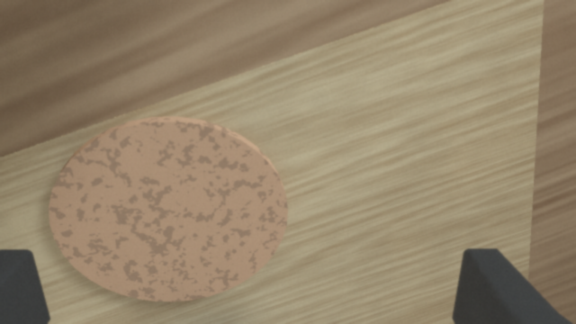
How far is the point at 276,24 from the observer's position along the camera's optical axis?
0.440 feet

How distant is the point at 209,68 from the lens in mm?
138

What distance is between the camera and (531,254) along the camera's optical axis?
0.218 m

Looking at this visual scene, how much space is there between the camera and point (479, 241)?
0.205 metres

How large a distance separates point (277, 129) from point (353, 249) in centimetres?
7.3

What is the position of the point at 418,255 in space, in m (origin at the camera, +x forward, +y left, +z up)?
(0.203, -0.062, -0.044)

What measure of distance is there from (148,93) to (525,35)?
0.430 ft

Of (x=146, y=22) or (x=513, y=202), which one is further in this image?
(x=513, y=202)

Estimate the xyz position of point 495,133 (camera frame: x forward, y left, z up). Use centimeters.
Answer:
(17.2, -8.3, 1.1)

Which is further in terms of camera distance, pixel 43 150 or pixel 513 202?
pixel 513 202

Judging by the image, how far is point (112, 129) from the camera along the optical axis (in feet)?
0.465

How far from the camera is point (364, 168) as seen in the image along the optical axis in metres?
0.170

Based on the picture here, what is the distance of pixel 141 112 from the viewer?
5.58 inches

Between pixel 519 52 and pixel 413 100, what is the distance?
4.1cm

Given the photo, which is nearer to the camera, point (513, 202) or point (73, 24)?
point (73, 24)

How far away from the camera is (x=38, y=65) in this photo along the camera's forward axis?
0.129 m

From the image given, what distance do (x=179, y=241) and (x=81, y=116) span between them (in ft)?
0.196

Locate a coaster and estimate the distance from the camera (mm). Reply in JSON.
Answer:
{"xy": [168, 209], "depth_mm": 159}
